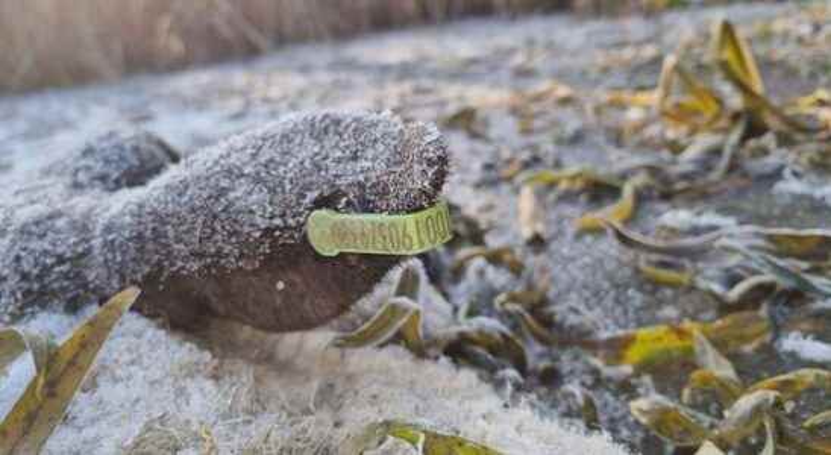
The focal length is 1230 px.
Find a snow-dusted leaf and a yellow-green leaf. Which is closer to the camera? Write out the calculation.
Snow-dusted leaf: at (671, 420), depth ≈ 31.0 cm
Yellow-green leaf: at (681, 340), depth ≈ 34.5 cm
Compare the depths: 31.0 < 34.5
Closer: snow-dusted leaf
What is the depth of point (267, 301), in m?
0.312
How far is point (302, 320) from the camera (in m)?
0.313
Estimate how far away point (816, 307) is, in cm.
35.3
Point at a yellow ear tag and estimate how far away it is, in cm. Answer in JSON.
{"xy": [379, 232], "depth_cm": 28.4}
